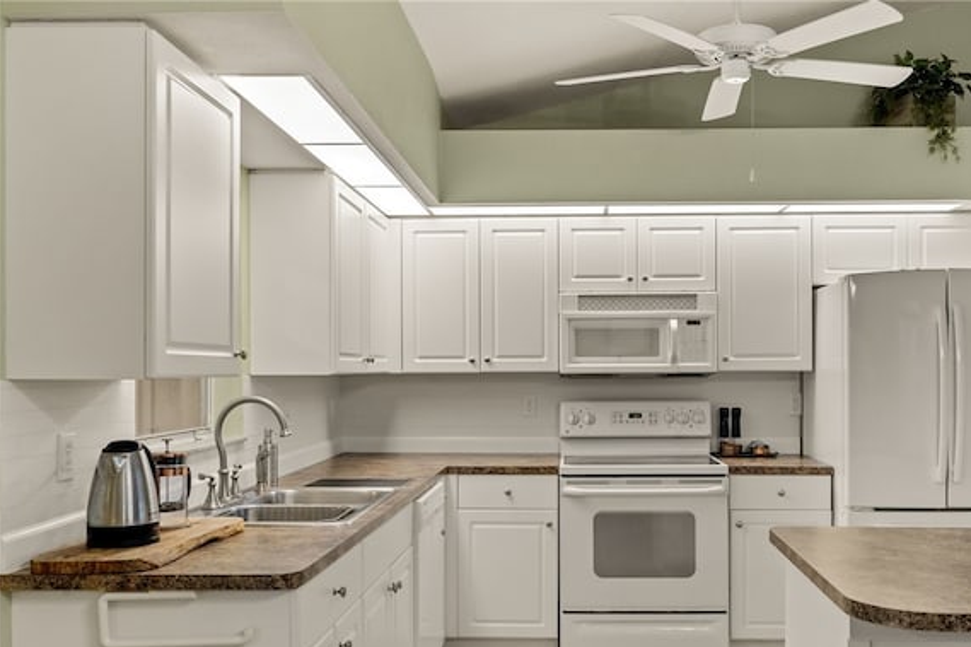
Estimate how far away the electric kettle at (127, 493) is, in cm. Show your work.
Opposite edges: (123, 439), (122, 547)
Actual size ≈ 25.0 cm
Apparent size = √((123 − 122)² + (547 − 439)²) = 108 px
Focal length ≈ 910 px
Depth = focal length × actual size ÷ apparent size = 910 × 25.0 ÷ 108 = 210.6 cm
